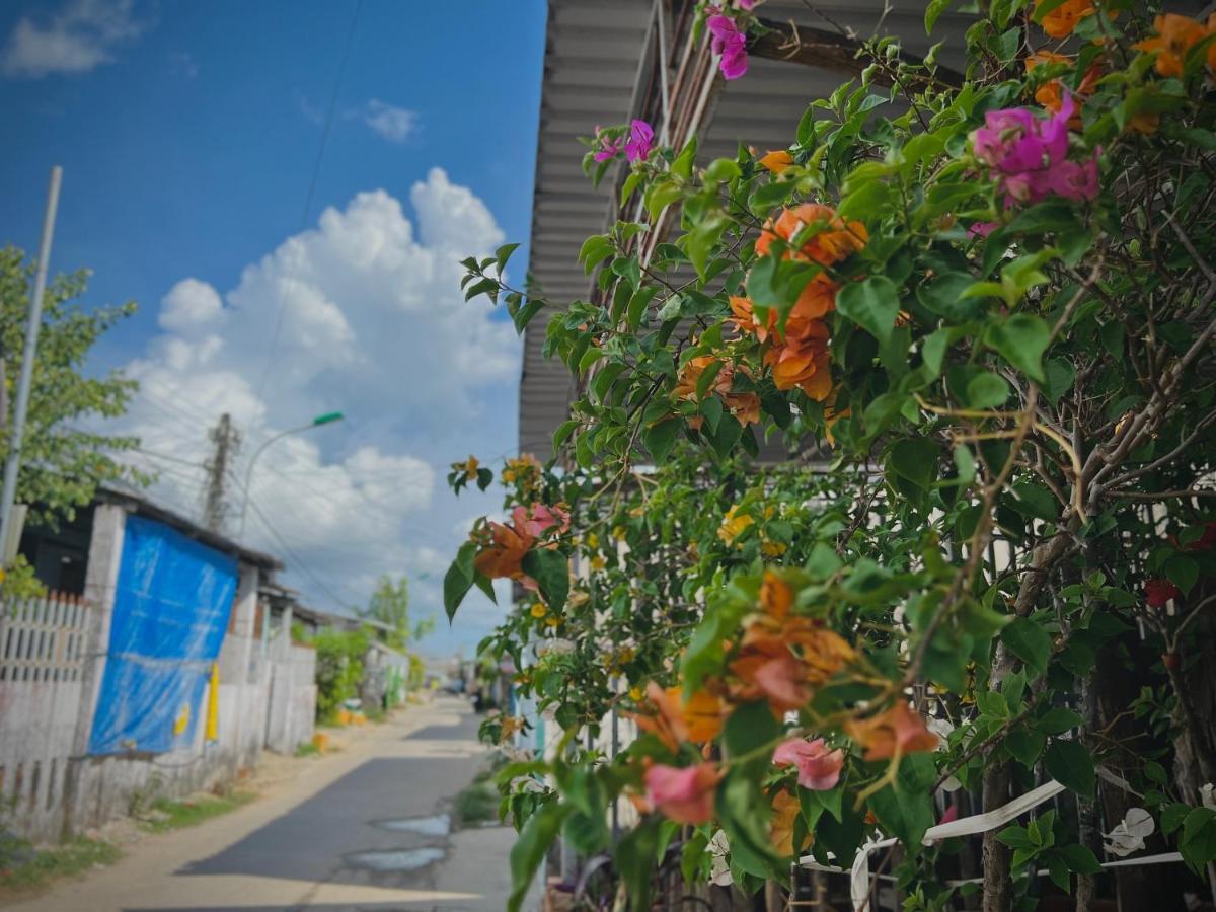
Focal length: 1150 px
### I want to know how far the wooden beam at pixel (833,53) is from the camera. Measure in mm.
3142mm

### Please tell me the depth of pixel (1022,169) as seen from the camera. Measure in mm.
1693mm

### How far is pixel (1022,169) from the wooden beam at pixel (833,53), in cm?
160.0cm

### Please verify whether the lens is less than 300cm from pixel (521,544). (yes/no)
yes

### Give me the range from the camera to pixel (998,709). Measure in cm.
208.6cm

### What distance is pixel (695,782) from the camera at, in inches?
54.6in

